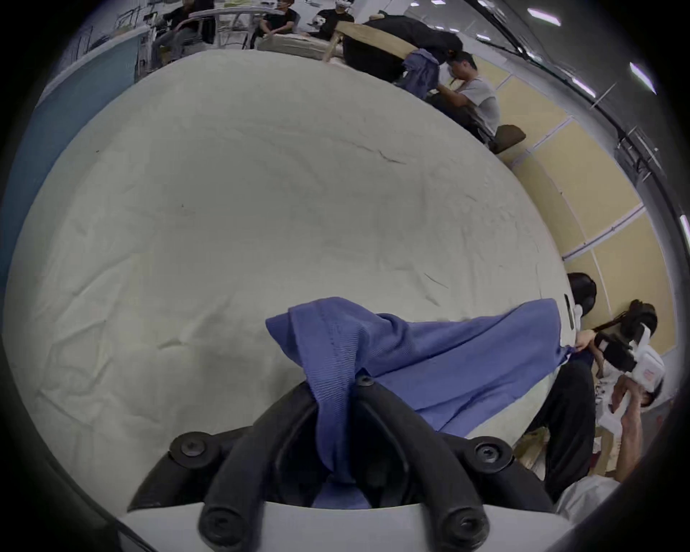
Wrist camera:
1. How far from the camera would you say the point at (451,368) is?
Estimated at 15.0 centimeters.
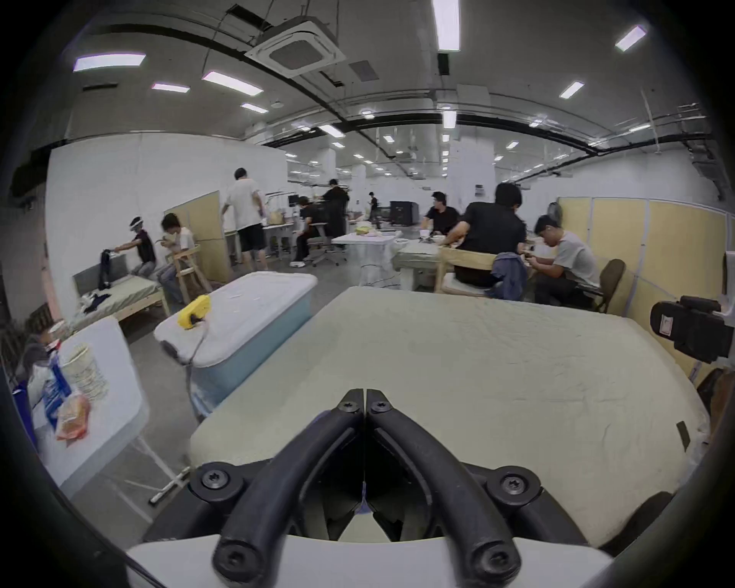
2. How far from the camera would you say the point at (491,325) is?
Estimated at 81.4 centimeters.
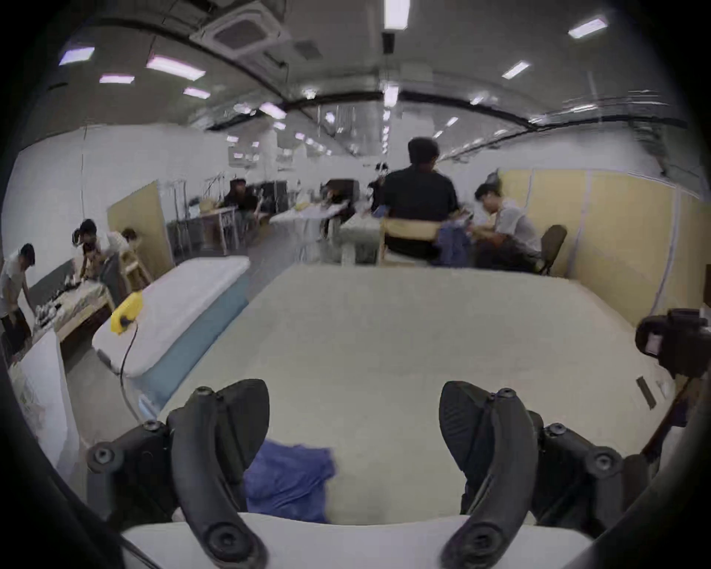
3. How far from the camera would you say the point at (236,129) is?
Estimated at 499.6 centimeters.
